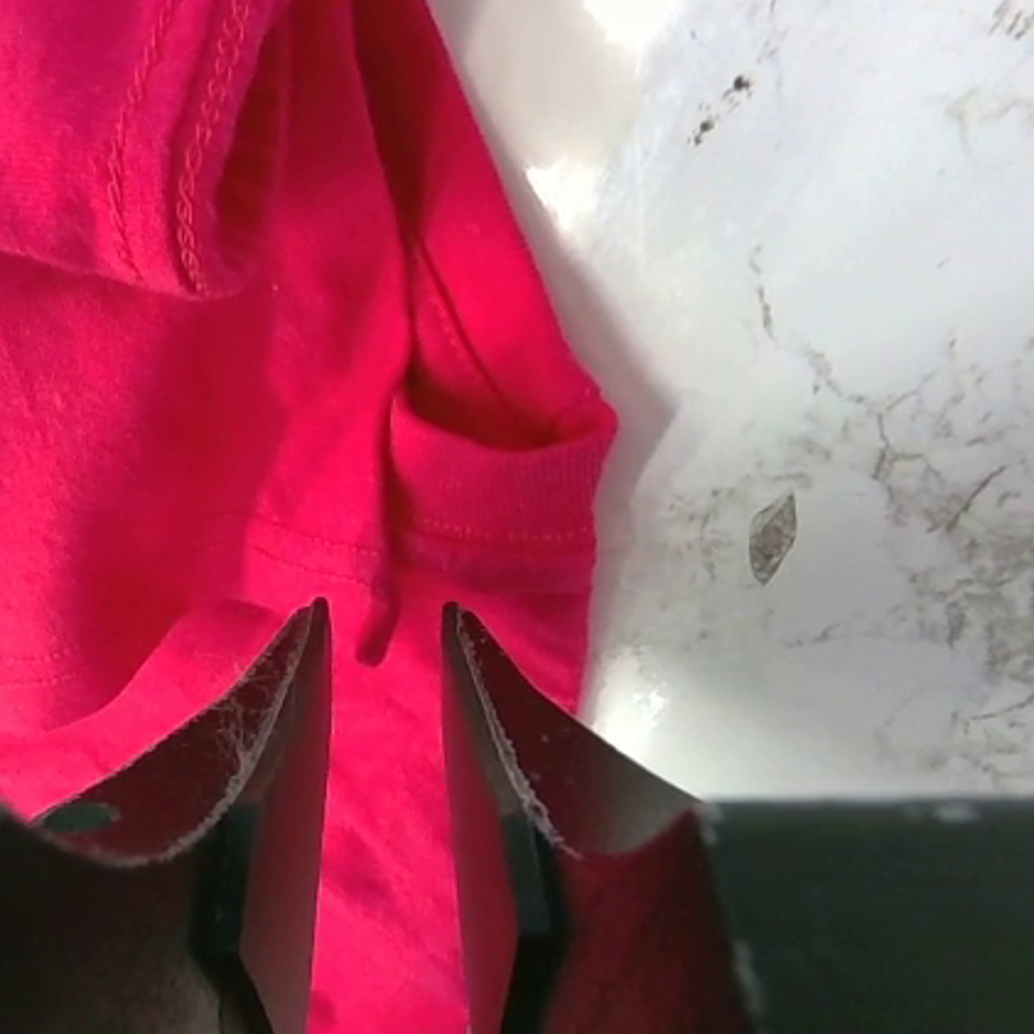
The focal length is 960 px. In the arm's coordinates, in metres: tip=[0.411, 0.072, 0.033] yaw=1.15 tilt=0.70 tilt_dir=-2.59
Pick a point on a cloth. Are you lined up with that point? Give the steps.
Cloth: pixel (97, 325)
Going straight down, the gripper lands at: (429, 595)
Offset right in the image ≈ -0.041 m
Offset up in the image ≈ 0.045 m
Image right, in the arm's axes = (cos(yaw), sin(yaw)) = (cos(1.15), sin(1.15)) = (0.408, 0.913)
Image up, in the arm's axes = (-sin(yaw), cos(yaw)) = (-0.913, 0.408)
Move = offset right × image right + offset up × image up = -0.041 × (0.408, 0.913) + 0.045 × (-0.913, 0.408) = (-0.058, -0.019) m
Target = tip + move = (0.411, 0.072) + (-0.058, -0.019) = (0.353, 0.053) m
Distance to move = √((-0.058)² + (-0.019)²) = 0.061 m
Lined up (within 0.02 m)? 0.061 ≥ 0.02, so no
